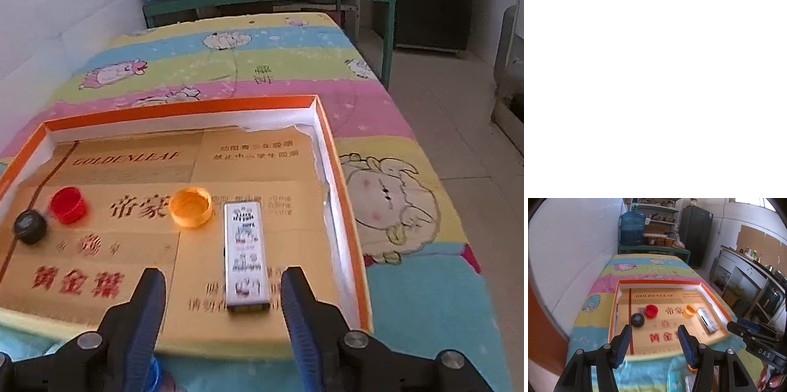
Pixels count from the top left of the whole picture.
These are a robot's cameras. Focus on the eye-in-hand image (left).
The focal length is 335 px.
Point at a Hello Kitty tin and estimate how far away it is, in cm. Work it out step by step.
Pixel: (244, 253)
Opposite edges: (224, 256), (264, 254)
Apparent span = sqrt((264 - 224)^2 + (256 - 254)^2) = 40 px
True span: about 2.5 cm
Distance from the camera = focal length * true span / apparent span = 335 * 2.5 / 40 = 20.9 cm
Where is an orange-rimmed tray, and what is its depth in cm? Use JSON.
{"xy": [349, 240], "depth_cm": 18.9}
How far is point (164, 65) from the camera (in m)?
0.49
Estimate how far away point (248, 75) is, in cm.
42.2
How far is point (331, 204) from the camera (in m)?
0.23
